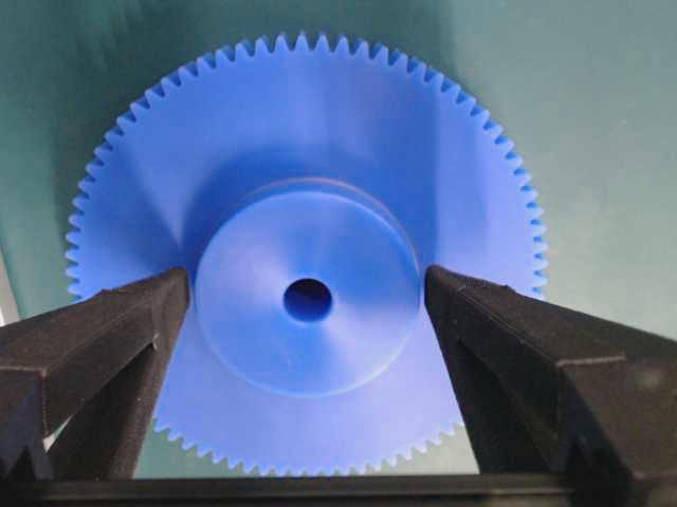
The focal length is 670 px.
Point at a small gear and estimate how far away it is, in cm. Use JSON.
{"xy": [308, 255], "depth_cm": 16.9}
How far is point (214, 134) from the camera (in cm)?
16.7
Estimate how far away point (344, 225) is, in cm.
16.7
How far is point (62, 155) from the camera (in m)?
0.182
